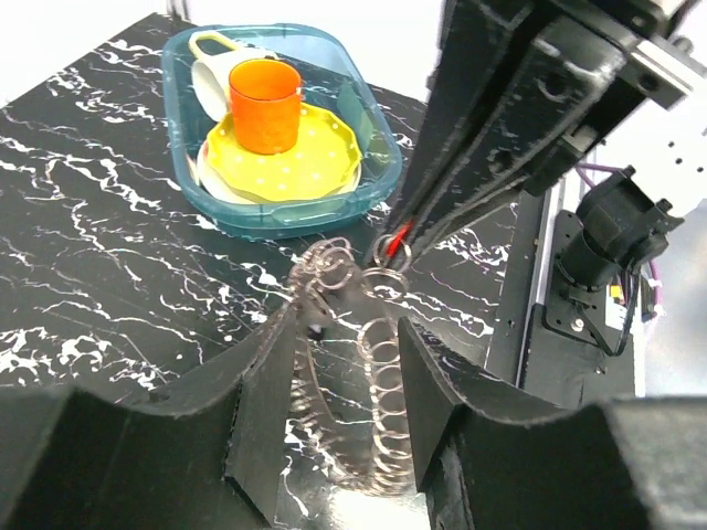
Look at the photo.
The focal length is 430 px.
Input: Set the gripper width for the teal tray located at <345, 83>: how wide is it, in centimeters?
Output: Looks like 25.1cm.
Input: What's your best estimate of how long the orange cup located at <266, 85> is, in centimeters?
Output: I'd put the orange cup located at <266, 85> at 11.5cm.
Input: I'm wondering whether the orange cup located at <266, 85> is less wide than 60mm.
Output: no
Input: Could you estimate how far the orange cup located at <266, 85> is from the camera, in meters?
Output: Approximately 0.540m.
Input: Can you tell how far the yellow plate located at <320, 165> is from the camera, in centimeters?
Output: I'd estimate 56.4cm.
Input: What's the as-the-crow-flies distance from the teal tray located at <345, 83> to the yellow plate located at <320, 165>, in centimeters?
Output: Roughly 13.8cm in a straight line.
